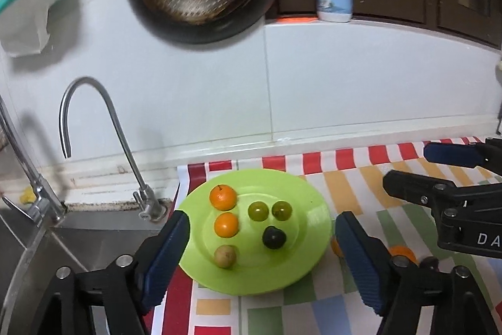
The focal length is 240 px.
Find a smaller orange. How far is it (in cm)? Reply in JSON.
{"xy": [225, 225], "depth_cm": 28.9}
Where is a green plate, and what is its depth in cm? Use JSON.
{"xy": [261, 270], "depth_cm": 25.2}
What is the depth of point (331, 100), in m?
0.389
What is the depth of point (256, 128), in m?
0.406
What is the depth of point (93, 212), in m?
0.374
